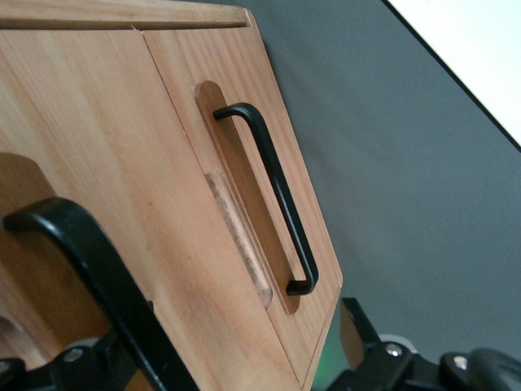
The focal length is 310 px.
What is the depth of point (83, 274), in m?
0.102
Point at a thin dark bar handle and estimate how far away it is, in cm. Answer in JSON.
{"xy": [60, 219], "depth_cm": 10.1}
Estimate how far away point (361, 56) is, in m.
0.286
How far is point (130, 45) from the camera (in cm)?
17.4
